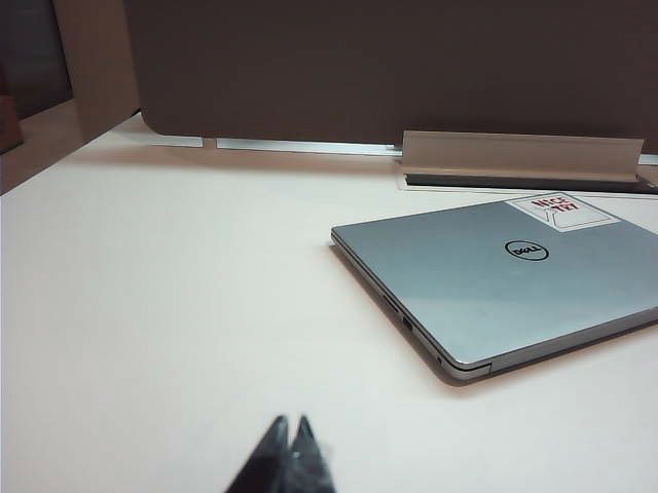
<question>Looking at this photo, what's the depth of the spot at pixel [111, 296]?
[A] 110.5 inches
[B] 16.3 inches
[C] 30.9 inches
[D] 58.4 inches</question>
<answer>B</answer>
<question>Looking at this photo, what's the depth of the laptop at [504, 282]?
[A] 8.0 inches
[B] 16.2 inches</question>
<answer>B</answer>
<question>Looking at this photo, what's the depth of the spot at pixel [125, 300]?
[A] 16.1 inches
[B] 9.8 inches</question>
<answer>A</answer>
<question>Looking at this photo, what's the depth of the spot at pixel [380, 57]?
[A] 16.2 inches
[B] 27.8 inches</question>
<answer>B</answer>
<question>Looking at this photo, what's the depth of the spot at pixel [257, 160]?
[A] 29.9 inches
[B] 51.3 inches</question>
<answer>A</answer>
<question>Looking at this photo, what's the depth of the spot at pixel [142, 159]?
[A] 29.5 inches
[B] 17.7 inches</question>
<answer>A</answer>
